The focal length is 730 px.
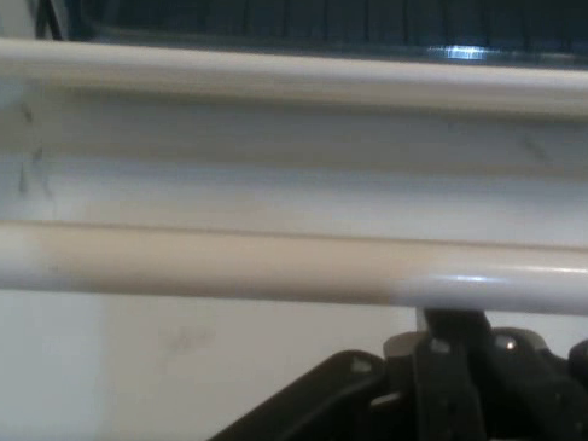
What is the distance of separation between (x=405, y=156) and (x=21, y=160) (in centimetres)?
22.2

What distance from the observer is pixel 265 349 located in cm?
35.9

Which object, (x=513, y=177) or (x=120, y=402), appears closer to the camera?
(x=120, y=402)

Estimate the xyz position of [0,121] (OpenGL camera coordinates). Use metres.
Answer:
(-0.174, 0.059, -0.440)

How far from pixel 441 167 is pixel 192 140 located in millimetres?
149

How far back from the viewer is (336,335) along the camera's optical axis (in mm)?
365

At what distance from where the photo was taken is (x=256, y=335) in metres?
0.363

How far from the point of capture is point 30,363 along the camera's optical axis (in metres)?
0.352

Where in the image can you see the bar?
[289,266]

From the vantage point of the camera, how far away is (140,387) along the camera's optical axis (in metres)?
0.347

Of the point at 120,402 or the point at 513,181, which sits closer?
the point at 120,402

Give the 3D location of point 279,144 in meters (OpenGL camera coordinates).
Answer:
(-0.009, 0.046, -0.437)

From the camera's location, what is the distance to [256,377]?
35.2 centimetres

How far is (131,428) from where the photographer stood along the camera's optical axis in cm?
33.5

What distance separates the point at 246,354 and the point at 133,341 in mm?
55

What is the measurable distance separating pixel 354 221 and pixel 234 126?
0.099 meters

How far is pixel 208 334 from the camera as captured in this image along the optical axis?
1.191 ft
